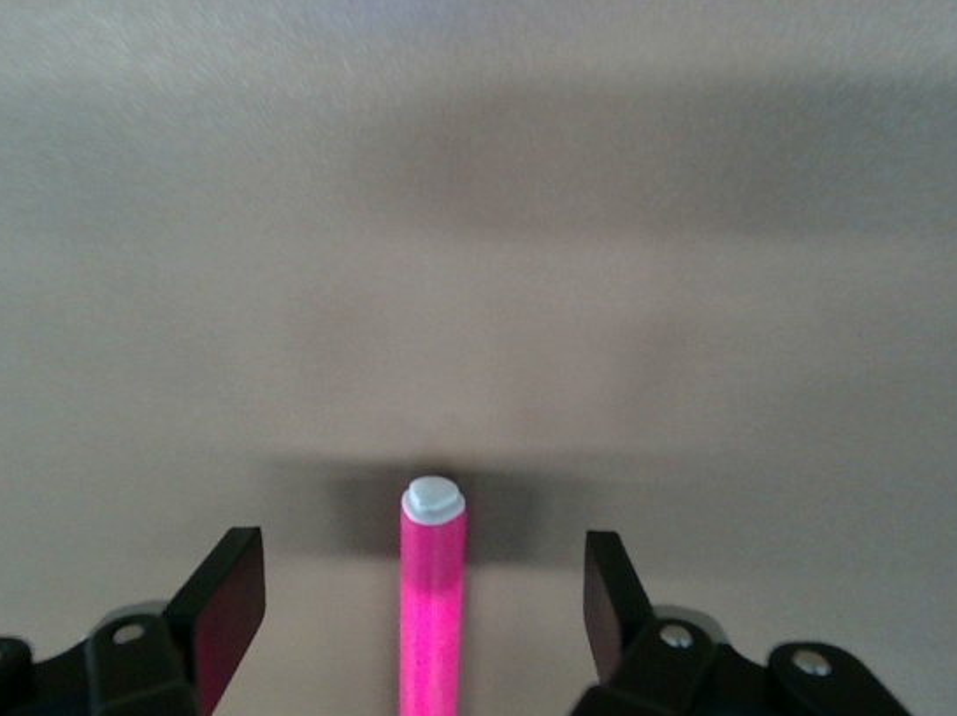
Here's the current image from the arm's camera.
The gripper should point straight at the magenta pen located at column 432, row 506. How far must it move in each in-plane direction? (Unit: cm)
Right by 0.1 cm, up by 1.5 cm
How far from the camera would you say the magenta pen is? (Unit: cm)
About 15.9 cm
